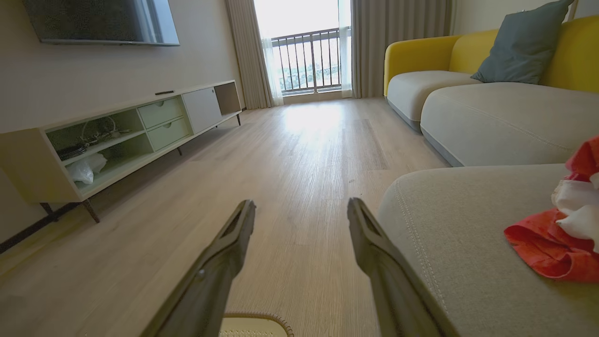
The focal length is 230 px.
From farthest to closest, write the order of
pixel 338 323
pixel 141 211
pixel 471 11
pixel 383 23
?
pixel 383 23 > pixel 471 11 > pixel 141 211 > pixel 338 323

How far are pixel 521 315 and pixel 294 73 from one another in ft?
12.302

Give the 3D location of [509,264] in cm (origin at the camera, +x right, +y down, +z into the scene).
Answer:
(23.0, 10.5, 24.5)

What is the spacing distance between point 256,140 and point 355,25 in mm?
2248

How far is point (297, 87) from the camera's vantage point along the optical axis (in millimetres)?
3673

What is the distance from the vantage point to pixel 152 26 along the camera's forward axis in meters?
1.830

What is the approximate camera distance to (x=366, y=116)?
2288 millimetres

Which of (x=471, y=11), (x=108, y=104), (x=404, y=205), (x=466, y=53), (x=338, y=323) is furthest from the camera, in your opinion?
(x=471, y=11)

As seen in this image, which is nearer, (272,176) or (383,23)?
(272,176)

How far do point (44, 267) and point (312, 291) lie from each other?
1.110m

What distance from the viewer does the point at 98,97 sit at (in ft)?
4.827

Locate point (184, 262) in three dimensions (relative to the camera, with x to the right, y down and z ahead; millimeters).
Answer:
(-405, 333, 820)

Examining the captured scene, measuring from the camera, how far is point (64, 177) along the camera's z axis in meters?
0.998

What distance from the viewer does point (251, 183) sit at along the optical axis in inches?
51.28

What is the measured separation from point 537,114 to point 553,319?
2.537 feet

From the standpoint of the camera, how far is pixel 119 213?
1.206 m

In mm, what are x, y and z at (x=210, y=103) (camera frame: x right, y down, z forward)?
(-786, -581, 2059)

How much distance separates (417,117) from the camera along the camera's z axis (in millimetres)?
1595

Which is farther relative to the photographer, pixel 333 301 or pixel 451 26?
pixel 451 26

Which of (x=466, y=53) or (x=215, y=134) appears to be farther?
(x=215, y=134)

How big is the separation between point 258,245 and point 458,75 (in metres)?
1.740

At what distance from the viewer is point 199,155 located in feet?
6.262

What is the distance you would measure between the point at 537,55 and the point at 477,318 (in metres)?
1.503
